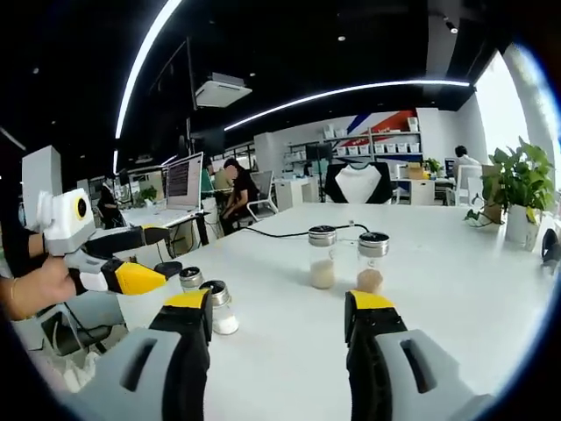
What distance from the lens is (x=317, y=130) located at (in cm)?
515.1

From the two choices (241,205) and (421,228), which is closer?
(421,228)

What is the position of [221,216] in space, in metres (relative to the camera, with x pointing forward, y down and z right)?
(2.281, 0.082, -0.722)

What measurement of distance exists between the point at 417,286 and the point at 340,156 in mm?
5139

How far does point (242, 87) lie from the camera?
2610 millimetres

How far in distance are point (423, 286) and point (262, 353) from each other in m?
0.33

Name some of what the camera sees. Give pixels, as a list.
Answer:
- potted plant (519, 189)

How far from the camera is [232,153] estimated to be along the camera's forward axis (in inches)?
230.95

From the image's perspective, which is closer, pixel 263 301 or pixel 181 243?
pixel 263 301

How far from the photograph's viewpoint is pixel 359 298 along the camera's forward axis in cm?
8.8

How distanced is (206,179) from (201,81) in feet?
6.03

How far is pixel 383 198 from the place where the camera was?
3.345ft

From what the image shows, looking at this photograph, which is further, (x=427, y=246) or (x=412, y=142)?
(x=412, y=142)

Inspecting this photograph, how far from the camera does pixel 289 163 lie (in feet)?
18.53

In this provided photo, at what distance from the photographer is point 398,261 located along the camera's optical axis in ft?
1.24

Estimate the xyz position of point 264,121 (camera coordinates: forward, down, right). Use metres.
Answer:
(5.395, -2.804, -0.437)

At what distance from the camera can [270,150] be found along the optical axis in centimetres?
553.5

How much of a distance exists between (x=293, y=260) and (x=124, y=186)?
4705 mm
